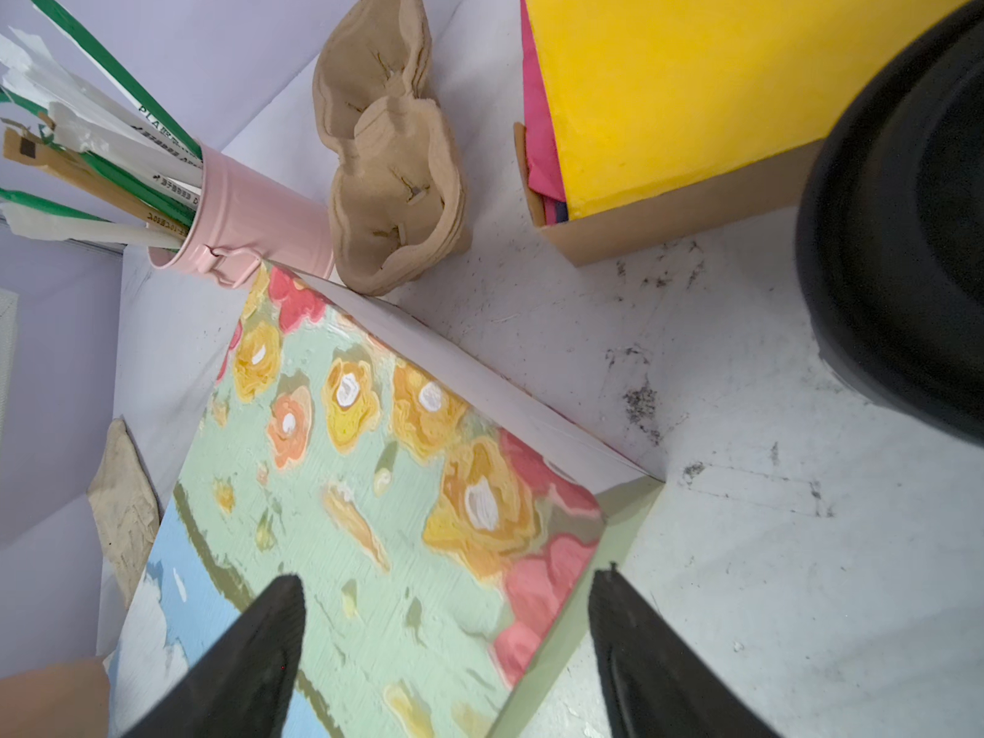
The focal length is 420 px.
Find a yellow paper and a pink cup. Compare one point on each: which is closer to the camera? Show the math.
Yellow paper: at (689, 88), depth ≈ 17.2 cm
Pink cup: at (254, 219), depth ≈ 30.6 cm
Compare the depths: 17.2 < 30.6
Closer to the camera: yellow paper
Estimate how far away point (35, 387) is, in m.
0.614
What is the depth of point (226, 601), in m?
0.215
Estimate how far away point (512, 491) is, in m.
0.143
